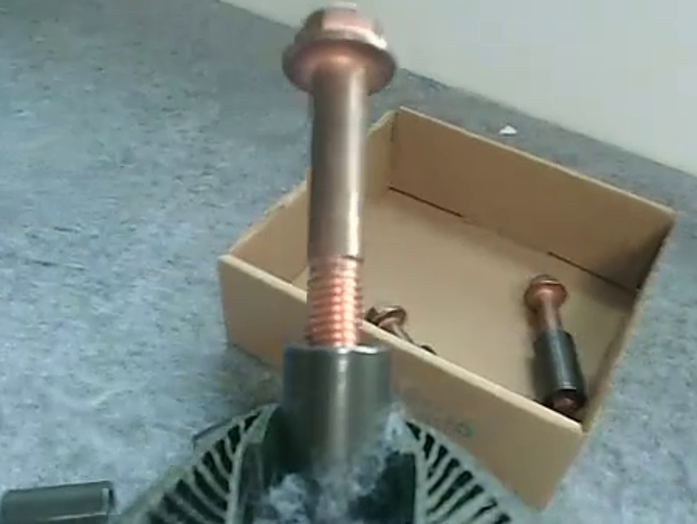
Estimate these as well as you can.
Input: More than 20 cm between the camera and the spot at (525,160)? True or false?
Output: True.
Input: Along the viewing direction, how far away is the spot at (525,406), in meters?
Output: About 0.234 m.
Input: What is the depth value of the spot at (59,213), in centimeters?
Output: Estimated at 37.4 cm.
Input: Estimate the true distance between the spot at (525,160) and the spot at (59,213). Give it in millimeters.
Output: I get 243 mm.
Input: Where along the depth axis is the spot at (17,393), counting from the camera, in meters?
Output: Close to 0.286 m.
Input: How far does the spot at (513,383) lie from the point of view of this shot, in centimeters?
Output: About 30.5 cm from the camera.
